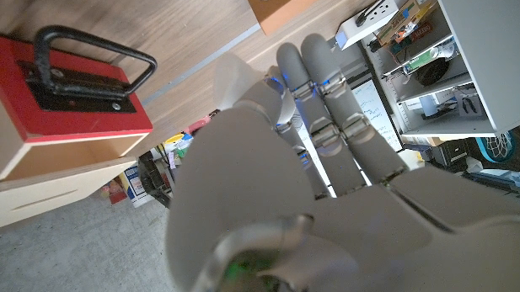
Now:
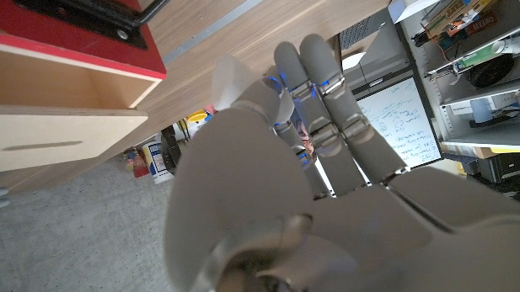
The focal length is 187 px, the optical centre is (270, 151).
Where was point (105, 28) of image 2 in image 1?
[102, 105]
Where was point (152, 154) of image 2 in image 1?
[129, 178]
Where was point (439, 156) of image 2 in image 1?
[400, 148]
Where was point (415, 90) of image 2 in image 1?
[374, 91]
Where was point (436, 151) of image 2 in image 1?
[398, 143]
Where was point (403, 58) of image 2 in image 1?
[362, 62]
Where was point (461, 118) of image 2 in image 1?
[414, 112]
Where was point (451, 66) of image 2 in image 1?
[401, 69]
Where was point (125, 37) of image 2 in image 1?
[119, 108]
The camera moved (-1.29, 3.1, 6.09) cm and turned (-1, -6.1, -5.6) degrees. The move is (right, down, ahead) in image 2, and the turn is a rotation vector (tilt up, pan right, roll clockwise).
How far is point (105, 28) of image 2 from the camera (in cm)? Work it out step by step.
Same point in image 1: (102, 105)
Lens distortion: small, but non-square pixels can throw off triangulation
Estimated depth ≈ 16.0 cm
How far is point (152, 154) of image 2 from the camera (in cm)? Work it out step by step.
Same point in image 1: (129, 178)
Lens distortion: small
Corrected for the turn = (129, 178) rotated by (1, 6.1, 5.6) degrees = (157, 161)
Shift in y = 161 − 154 = 7 px, too small to triangulate
Estimated depth ≈ 101.1 cm
